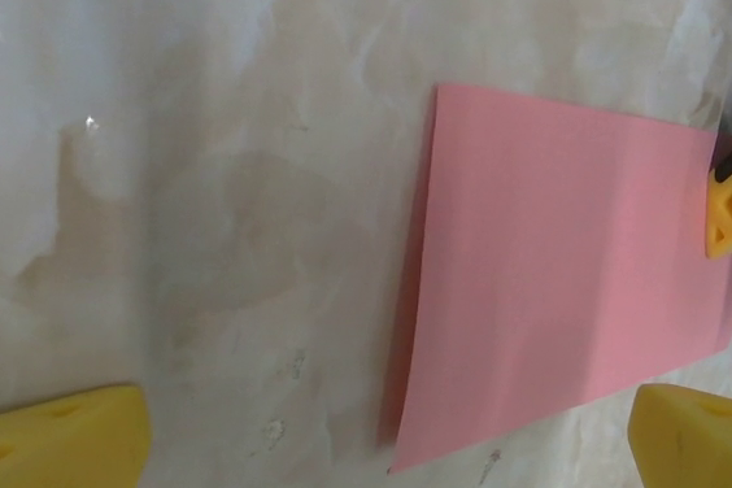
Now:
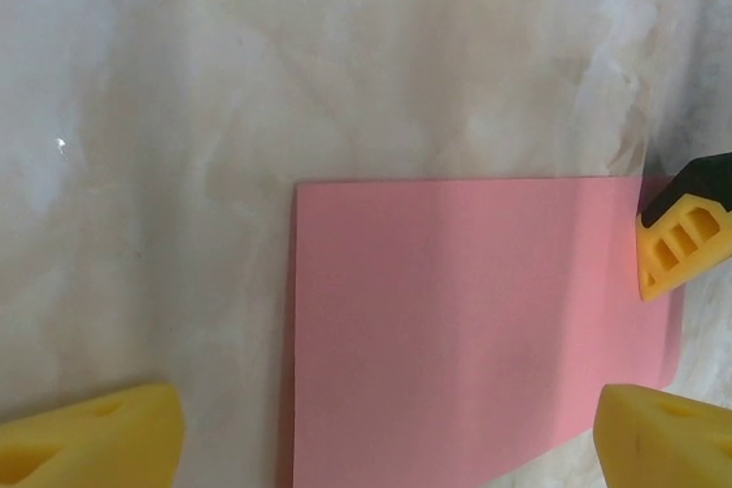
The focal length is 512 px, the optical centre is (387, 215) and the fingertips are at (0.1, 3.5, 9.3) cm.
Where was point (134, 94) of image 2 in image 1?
out of view
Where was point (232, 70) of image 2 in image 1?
out of view
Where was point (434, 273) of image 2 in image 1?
[536, 192]
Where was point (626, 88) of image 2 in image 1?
[711, 41]
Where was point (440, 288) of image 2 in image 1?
[539, 208]
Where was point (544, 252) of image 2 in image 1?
[628, 191]
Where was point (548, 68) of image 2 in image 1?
[647, 9]
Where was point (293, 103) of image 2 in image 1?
[441, 5]
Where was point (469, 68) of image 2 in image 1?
out of view
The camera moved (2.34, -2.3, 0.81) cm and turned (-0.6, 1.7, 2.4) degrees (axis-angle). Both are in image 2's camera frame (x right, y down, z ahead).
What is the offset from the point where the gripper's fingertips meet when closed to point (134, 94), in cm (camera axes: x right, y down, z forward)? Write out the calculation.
Match in image 1: out of view, so can't triangulate
Depth by eye ≈ 7.9 cm
Right of the camera = (x - centre x) × depth / focal length = (134 - 387) × 7.9 / 512 = -3.9 cm
Down from the camera = (y - centre y) × depth / focal length = (94 - 215) × 7.9 / 512 = -1.9 cm
Offset = (right, down, depth) - fingertips = (-3.9, -1.9, 7.9) - (0.1, 3.5, 9.3) = (-4.0, -5.4, -1.4) cm
Would closing now pinch that exact spot? no
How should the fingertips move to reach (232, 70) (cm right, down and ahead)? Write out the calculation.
Match in image 1: out of view, so can't triangulate
Depth by eye ≈ 8.7 cm
Right of the camera = (x - centre x) × depth / focal length = (232 - 387) × 8.7 / 512 = -2.6 cm
Down from the camera = (y - centre y) × depth / focal length = (70 - 215) × 8.7 / 512 = -2.5 cm
Offset = (right, down, depth) - fingertips = (-2.6, -2.5, 8.7) - (0.1, 3.5, 9.3) = (-2.7, -6.0, -0.6) cm
Would closing now pinch that exact spot? no
